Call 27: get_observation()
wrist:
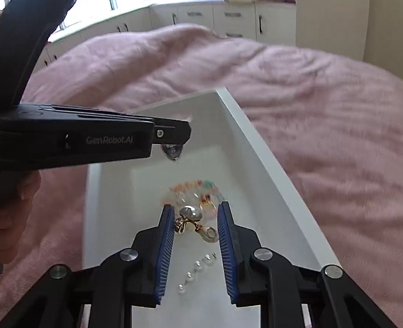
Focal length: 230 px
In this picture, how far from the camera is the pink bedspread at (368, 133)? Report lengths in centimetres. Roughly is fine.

approximately 33 cm

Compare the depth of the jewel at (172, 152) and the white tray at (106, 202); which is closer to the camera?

the jewel

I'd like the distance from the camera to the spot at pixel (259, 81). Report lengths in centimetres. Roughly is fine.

approximately 50 cm

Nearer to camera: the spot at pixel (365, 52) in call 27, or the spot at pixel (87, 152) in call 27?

the spot at pixel (87, 152) in call 27

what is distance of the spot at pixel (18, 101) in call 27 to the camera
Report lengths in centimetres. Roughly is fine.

approximately 7 cm

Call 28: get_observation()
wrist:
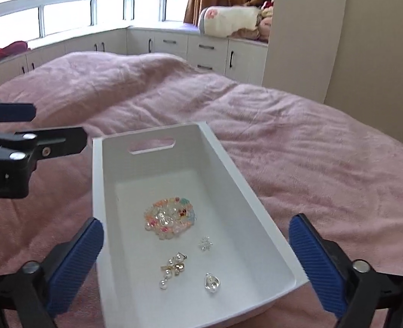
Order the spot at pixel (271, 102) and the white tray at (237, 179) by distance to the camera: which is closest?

the white tray at (237, 179)

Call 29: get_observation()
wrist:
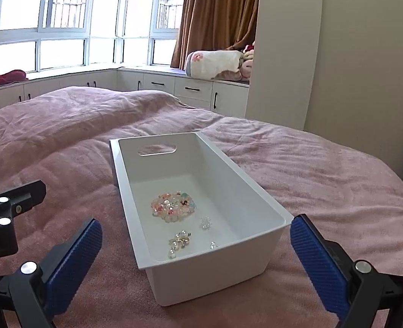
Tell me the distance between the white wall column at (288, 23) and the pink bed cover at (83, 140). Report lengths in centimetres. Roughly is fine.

approximately 123 cm

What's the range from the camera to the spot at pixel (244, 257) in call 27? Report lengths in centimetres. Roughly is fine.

approximately 8 cm

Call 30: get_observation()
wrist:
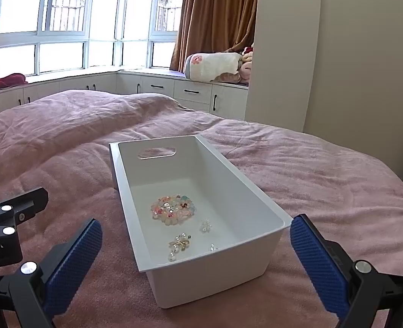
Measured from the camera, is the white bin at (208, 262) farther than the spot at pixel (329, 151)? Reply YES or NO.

NO

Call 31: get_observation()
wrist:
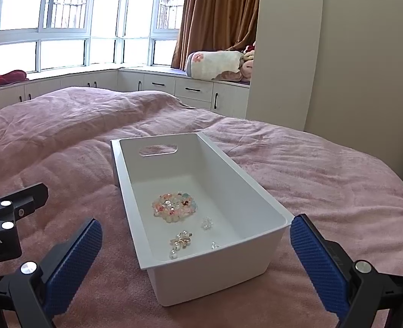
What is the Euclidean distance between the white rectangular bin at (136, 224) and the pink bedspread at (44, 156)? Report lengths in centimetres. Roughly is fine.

approximately 39 cm

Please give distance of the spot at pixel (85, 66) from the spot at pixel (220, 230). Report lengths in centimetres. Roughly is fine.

approximately 277 cm

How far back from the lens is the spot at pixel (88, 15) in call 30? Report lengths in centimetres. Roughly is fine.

approximately 211 cm

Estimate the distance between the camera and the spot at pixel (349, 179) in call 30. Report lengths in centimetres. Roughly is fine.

approximately 53 cm

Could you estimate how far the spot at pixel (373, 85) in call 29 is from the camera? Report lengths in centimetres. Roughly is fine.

approximately 106 cm

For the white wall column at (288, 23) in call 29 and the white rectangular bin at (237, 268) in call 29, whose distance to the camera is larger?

the white wall column

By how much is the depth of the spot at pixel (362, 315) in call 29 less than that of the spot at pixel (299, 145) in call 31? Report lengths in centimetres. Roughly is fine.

66 cm

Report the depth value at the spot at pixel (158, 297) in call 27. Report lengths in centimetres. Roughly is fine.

approximately 7 cm

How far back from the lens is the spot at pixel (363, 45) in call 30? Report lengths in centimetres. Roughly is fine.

approximately 100 cm

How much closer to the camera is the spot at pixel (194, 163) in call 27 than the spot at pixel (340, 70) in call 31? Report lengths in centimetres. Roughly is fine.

76 cm

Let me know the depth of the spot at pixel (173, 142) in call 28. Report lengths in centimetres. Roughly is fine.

approximately 39 cm

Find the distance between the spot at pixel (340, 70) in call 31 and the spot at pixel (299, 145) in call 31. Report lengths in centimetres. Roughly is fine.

approximately 80 cm

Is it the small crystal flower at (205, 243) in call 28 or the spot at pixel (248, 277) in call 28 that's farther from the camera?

the small crystal flower at (205, 243) in call 28

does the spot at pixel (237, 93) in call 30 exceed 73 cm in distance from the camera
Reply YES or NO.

YES

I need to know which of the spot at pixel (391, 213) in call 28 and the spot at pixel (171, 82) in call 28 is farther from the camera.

the spot at pixel (171, 82) in call 28

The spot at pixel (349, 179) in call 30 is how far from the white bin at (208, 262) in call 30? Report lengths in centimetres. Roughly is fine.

approximately 50 cm

